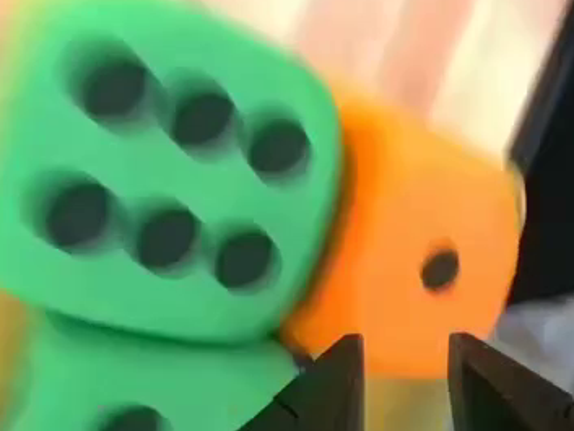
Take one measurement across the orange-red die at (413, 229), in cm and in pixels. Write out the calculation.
Physical size: about 8.4 cm
Opposite edges: (381, 377), (435, 129)
Size in pixels = sqrt((435 - 381)^2 + (377 - 129)^2) = 254 px
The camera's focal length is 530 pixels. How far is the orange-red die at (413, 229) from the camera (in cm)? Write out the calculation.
Distance from the camera = focal length * physical size / size in pixels = 530 * 8.4 / 254 = 17.5 cm
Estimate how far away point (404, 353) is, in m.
0.177
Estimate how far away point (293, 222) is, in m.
0.135
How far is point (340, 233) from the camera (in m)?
0.158
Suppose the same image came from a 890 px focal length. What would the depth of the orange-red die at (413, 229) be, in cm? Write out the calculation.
Distance from the camera = focal length * physical size / size in pixels = 890 * 8.4 / 254 = 29.4 cm
